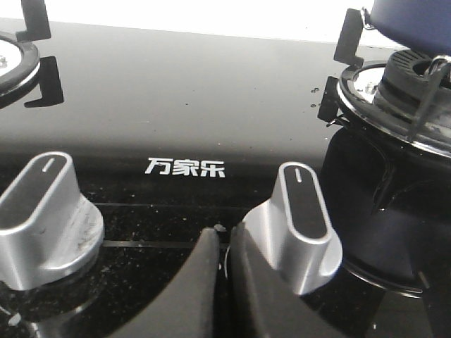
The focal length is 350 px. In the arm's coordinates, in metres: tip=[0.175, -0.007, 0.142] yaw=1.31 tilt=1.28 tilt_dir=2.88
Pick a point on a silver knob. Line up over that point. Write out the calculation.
Silver knob: pixel (299, 226)
Where the gripper would land: (224, 253)
Error right in the image: about 0.026 m
Error up in the image: about 0.008 m
Image right, in the arm's axes = (cos(yaw), sin(yaw)) = (cos(1.31), sin(1.31)) = (0.258, 0.966)
Image up, in the arm's axes = (-sin(yaw), cos(yaw)) = (-0.966, 0.258)
Move = error right * image right + error up * image up = 0.026 * (0.258, 0.966) + 0.008 * (-0.966, 0.258) = (-0.001, 0.027) m
New position = tip + move = (0.175, -0.007) + (-0.001, 0.027) = (0.174, 0.020) m
Distance to move = sqrt((-0.001)^2 + 0.027^2) = 0.027 m
Already lined up (within 0.02 m)? 0.027 >= 0.02, so no
